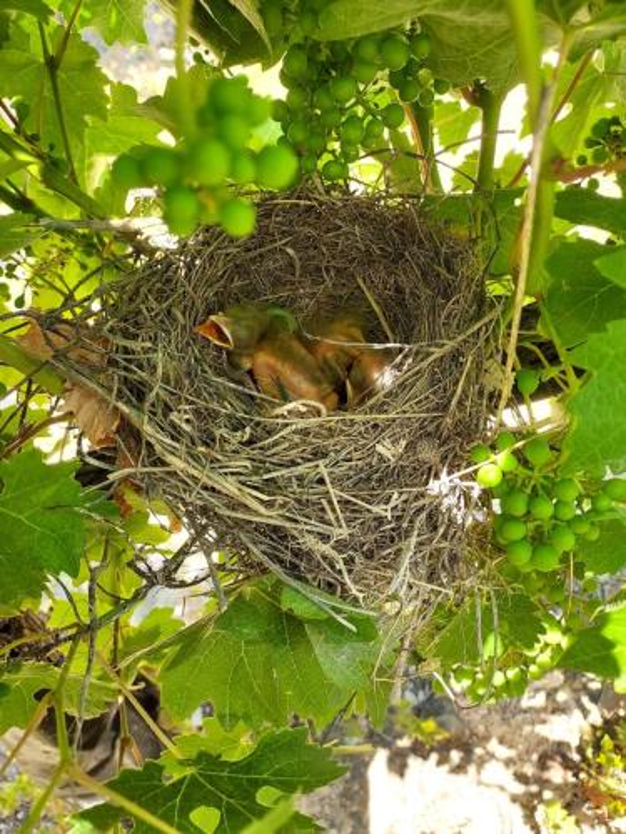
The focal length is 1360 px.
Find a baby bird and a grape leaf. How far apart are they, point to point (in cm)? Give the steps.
Baby bird: pixel (244, 329), depth ≈ 49.4 cm
Grape leaf: pixel (267, 664), depth ≈ 48.7 cm
Difference across the image ≈ 12.1 cm
Depth difference = 49.4 − 48.7 = 0.7 cm
Total distance = √(difference across the image² + depth difference²) = √(12.1² + 0.7²) = 12.1 cm
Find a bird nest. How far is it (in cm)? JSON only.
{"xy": [297, 451], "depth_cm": 45.2}
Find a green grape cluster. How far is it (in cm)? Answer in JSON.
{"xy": [212, 164], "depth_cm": 26.1}
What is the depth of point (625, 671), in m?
0.430
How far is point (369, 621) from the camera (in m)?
0.444
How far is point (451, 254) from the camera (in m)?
0.481
